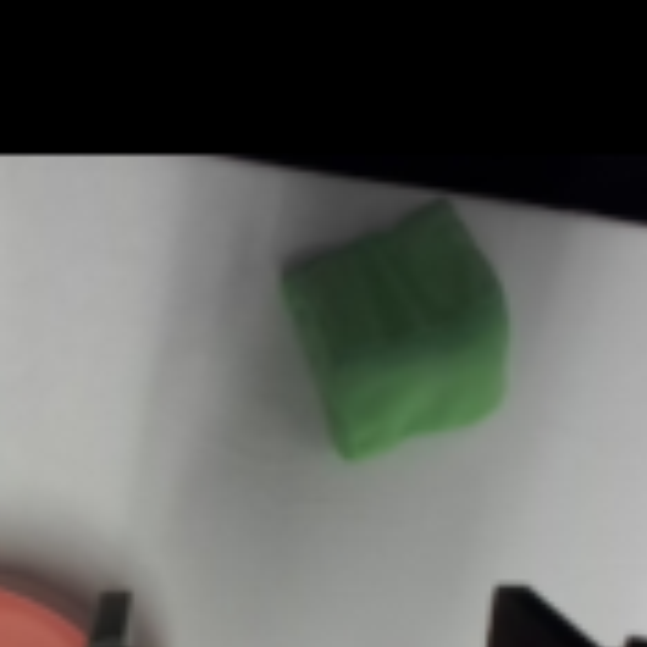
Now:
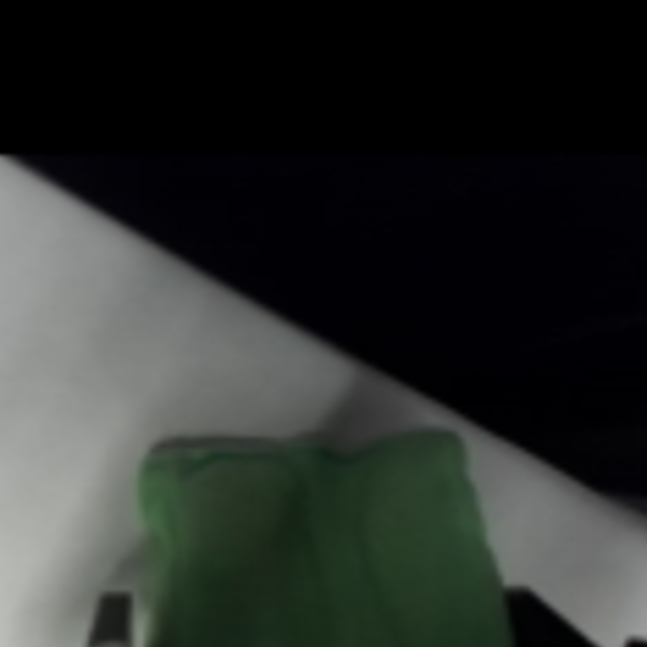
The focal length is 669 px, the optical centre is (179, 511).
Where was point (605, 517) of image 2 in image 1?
[542, 216]
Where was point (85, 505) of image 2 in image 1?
[250, 315]
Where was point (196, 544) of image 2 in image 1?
[319, 295]
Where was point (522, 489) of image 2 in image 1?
[488, 218]
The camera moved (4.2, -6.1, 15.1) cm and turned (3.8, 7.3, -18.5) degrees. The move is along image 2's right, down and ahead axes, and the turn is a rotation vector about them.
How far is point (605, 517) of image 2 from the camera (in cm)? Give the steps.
Match in image 1: (542, 216)
Lens distortion: small
Corrected for the turn = (542, 216) rotated by (-3.8, -7.3, 18.5) degrees = (494, 389)
Shift in y = 389 - 517 = -128 px
Pixels from centre = 389 - 511 = -122 px
Depth = (focal length * move down - pixels from centre * move ahead) / shift = (669 * (-6.1) - (-122) * 15.1) / (-128) = (-4080.9 - (-1842.2)) / (-128) = -2238.7 / (-128) = 17.5 cm
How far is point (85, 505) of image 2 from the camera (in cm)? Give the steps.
Match in image 1: (250, 315)
Lens distortion: small
Corrected for the turn = (250, 315) rotated by (-3.8, -7.3, 18.5) degrees = (215, 382)
Shift in x = 215 - 85 = 130 px
Pixels from centre = 215 - 179 = 36 px
Depth = (focal length * move right - pixels from centre * move ahead) / shift = (669 * 4.2 - 36 * 15.1) / 130 = (2809.8 - 543.6) / 130 = 2266.2 / 130 = 17.4 cm
